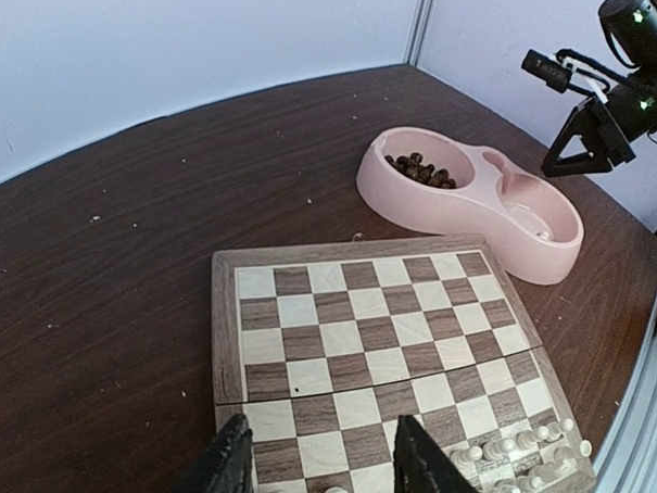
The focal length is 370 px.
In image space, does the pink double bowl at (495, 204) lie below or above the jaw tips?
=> Above.
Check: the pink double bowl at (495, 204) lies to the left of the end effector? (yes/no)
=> No.
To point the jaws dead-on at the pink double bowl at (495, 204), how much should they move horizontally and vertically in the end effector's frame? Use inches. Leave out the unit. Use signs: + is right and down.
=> 7.7, 1.2
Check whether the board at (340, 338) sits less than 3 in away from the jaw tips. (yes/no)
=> No.
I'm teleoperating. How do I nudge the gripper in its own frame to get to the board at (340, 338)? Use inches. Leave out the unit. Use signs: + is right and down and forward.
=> 0.5, 3.8, 6.4
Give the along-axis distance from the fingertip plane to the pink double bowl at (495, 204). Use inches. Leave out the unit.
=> 11.9
